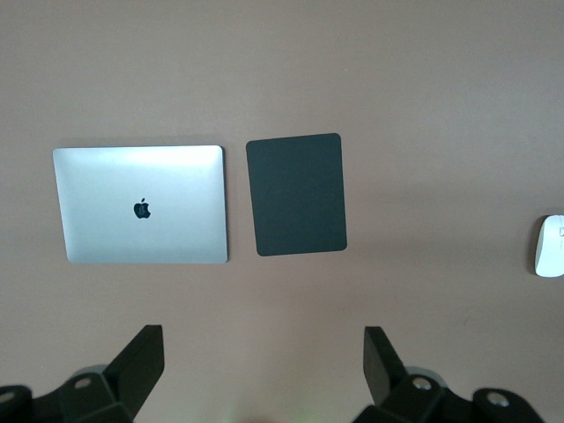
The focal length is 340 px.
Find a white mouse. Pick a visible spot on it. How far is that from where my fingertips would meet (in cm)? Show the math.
Where the fingertips would meet: at (263, 344), depth: about 16.4 cm
White mouse: at (549, 260), depth: about 59.1 cm
Forward = object depth - fingertip depth = 59.1 - 16.4 = 42.7 cm
Right of the fingertips: about 47.2 cm
Down from the fingertips: about 1.6 cm
Distance = sqrt(forward^2 + right^2 + down^2) = sqrt(42.7^2 + 47.2^2 + 1.6^2) = 63.7 cm
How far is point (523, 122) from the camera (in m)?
0.570
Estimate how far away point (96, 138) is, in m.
0.601
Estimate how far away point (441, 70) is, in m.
0.560
